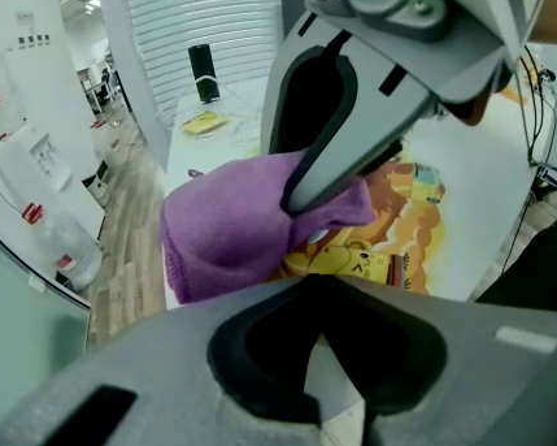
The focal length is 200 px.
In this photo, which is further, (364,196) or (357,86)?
(364,196)

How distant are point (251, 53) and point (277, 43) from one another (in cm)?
8.3

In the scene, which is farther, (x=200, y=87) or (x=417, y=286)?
(x=200, y=87)

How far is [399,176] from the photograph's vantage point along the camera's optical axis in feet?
0.525

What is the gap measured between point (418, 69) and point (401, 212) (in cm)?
11.0

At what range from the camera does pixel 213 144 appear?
0.241 m

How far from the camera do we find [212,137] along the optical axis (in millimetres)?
256

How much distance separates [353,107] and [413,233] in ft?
0.341

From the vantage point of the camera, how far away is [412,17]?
0.141 feet

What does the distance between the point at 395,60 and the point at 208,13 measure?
552 millimetres

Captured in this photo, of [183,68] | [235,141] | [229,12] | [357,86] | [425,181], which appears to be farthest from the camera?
[183,68]

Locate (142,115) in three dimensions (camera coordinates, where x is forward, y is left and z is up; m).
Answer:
(0.438, 0.379, 0.262)

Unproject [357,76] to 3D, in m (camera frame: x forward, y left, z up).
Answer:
(0.078, -0.039, 0.077)

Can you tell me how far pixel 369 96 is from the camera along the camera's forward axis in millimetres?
78

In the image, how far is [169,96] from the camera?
45.5cm

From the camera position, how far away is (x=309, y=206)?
0.121 m

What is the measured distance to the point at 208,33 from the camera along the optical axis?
0.360 metres

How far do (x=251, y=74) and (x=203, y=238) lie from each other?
56.1 cm

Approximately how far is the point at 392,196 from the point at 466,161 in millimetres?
131

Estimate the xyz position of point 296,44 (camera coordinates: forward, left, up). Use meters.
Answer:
(0.097, -0.007, 0.116)

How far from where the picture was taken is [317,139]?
10.3 centimetres

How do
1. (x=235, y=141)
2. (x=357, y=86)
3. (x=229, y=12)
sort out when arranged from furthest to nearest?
(x=229, y=12)
(x=235, y=141)
(x=357, y=86)

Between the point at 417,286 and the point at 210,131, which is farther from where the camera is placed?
the point at 210,131
